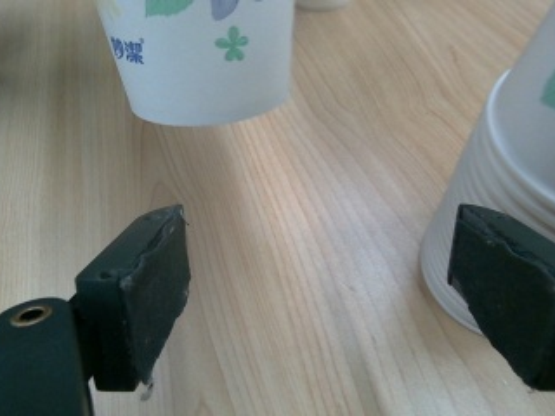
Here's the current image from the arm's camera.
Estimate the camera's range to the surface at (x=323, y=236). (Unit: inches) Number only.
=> 7.9
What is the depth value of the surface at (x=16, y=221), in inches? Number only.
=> 9.1
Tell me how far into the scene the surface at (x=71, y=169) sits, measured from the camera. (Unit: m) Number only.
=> 0.248
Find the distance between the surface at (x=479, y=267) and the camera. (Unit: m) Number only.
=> 0.084
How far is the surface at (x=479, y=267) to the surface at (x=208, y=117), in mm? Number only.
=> 79
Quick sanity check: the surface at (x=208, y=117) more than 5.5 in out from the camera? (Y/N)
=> N
